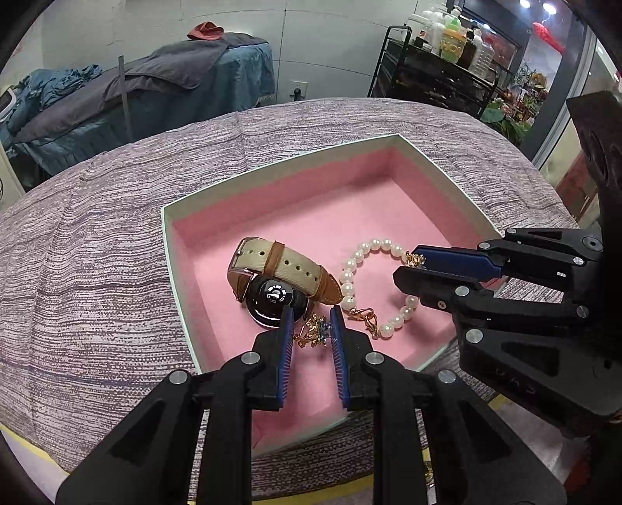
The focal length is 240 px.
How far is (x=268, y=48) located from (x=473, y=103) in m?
0.815

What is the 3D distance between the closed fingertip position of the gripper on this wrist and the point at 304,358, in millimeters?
30

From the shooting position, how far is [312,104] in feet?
0.974

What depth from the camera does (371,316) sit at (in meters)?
0.146

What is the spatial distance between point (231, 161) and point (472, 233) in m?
0.226

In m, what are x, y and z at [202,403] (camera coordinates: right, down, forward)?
(-0.036, 0.051, 0.062)

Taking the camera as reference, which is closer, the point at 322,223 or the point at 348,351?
the point at 348,351

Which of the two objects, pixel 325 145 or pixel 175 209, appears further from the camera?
pixel 325 145

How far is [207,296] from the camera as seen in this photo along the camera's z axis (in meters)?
0.148

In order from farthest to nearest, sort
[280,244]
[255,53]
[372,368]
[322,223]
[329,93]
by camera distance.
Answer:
1. [329,93]
2. [255,53]
3. [322,223]
4. [280,244]
5. [372,368]

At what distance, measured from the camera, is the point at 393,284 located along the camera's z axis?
160 mm

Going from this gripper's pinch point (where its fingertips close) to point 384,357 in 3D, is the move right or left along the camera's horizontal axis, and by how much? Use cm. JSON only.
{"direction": "right", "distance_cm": 2.7}

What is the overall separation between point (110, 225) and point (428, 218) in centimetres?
29.3

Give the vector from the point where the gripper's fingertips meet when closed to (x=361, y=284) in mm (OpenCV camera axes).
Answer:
(35, -12, 29)

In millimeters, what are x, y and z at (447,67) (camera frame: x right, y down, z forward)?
(428, -572, 486)

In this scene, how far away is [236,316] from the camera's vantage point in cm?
14.4

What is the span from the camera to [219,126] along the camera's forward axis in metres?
0.265

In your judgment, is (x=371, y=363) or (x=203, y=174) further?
(x=203, y=174)

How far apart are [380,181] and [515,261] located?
144 mm

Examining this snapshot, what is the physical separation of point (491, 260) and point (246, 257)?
0.419 feet

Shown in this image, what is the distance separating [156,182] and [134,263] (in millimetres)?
97

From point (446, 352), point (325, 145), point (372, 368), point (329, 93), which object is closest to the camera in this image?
point (372, 368)

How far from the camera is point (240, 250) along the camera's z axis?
4.30 inches

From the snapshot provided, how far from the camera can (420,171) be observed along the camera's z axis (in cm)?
17.6

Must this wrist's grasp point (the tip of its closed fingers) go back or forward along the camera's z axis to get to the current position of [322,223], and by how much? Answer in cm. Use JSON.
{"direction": "forward", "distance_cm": 5.5}

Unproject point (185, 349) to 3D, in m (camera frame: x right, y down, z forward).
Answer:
(-0.080, 0.063, 0.129)

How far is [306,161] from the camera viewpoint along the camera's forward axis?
0.161 metres
